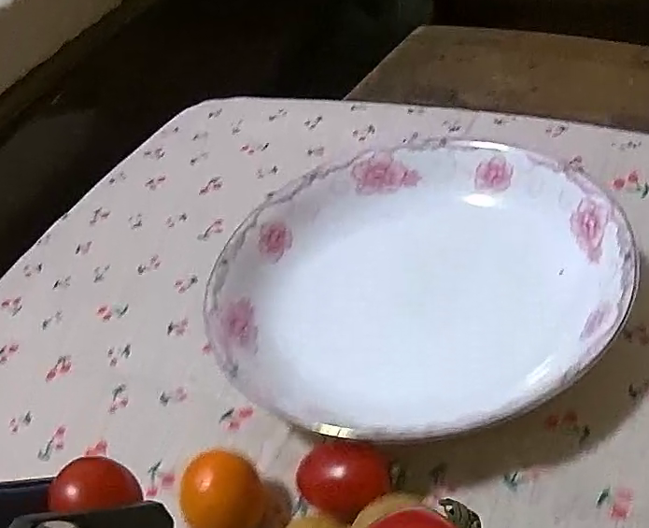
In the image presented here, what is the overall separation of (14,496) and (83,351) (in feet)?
0.57

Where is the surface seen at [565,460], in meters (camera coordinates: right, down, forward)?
(0.089, 0.071, 0.240)

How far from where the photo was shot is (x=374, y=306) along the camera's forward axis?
1.038 feet

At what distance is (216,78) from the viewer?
668 millimetres

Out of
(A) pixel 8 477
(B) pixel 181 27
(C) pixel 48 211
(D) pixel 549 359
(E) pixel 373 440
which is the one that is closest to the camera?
(E) pixel 373 440

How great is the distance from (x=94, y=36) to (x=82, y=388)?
12.97 inches

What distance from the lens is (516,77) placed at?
48.6 centimetres

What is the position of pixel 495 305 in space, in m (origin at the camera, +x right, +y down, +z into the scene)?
(0.075, 0.017, 0.301)

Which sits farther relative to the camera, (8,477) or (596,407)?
(8,477)

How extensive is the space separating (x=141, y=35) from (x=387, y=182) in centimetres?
32.6

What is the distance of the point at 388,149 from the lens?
366mm

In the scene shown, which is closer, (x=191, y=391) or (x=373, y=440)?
(x=373, y=440)

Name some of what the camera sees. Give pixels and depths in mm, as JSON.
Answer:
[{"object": "plate", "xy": [247, 269], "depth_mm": 330}]

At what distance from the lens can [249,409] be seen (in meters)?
0.30

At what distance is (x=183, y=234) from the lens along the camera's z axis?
1.345ft

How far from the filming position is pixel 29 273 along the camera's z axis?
0.42 meters

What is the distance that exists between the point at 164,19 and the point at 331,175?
331 millimetres

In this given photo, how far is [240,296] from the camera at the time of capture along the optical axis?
31.8 cm
